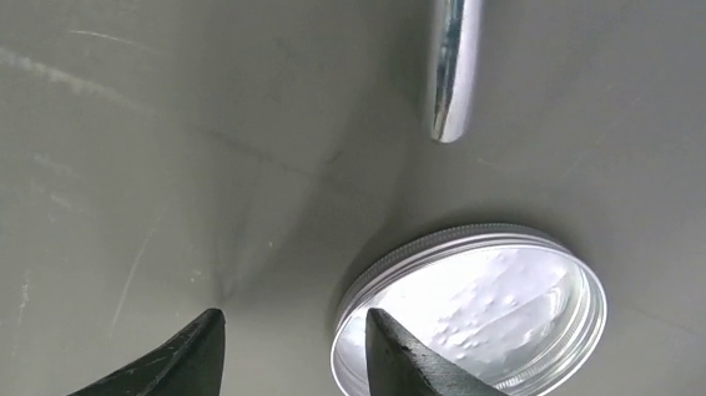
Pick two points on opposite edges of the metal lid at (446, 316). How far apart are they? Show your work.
Actual size ≈ 8.9 cm
Edge pixels: (337, 323), (605, 307)
Size in pixels = √((605 - 337)² + (323 - 307)²) = 268 px
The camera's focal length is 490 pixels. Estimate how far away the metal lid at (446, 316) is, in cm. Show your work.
Depth = focal length × actual size / size in pixels = 490 × 8.9 / 268 = 16.3 cm
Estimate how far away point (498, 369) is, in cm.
18.1
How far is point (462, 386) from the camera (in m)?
0.09
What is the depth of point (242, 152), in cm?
12.2
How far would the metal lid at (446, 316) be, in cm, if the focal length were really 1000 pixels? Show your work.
Depth = focal length × actual size / size in pixels = 1000 × 8.9 / 268 = 33.2 cm
